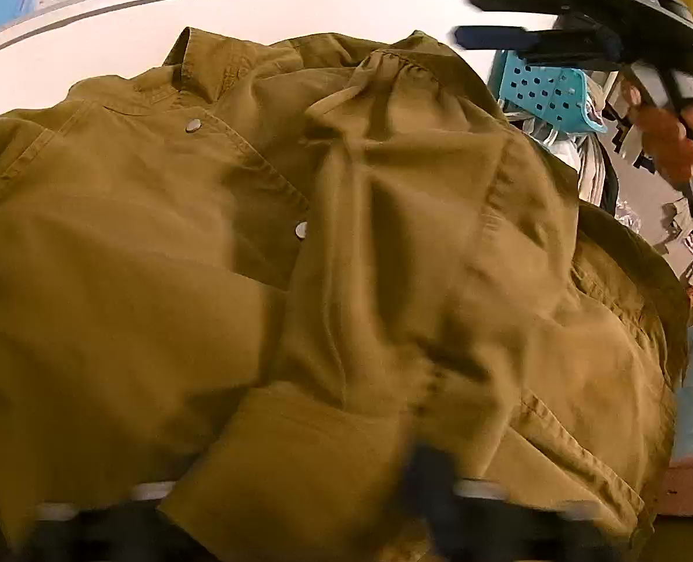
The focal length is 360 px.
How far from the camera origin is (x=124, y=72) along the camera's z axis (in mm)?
260

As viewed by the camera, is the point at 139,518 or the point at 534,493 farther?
the point at 534,493

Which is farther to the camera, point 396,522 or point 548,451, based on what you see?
point 548,451

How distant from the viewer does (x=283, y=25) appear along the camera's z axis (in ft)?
1.145

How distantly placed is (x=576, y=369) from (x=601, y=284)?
0.305 ft

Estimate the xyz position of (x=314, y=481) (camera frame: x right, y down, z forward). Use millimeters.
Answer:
(-8, 54, 86)

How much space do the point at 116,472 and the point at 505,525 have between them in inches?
4.79

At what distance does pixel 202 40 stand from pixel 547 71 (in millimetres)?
753

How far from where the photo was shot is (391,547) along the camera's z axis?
79 millimetres

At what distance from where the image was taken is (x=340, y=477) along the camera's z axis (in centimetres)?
8.8

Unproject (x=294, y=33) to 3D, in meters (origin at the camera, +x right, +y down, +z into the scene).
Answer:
(-0.055, -0.314, 0.367)

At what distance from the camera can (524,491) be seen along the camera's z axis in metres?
0.120

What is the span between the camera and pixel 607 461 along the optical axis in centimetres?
13.3

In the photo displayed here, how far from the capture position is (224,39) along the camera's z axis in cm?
26.8

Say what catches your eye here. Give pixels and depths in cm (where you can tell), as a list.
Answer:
- olive-brown jacket [128, 280]
- turquoise perforated basket [540, 88]: 67.1 cm

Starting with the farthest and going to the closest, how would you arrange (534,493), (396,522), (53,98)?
(53,98) → (534,493) → (396,522)

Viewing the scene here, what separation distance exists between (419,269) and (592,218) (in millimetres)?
198

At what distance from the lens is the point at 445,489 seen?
72 millimetres
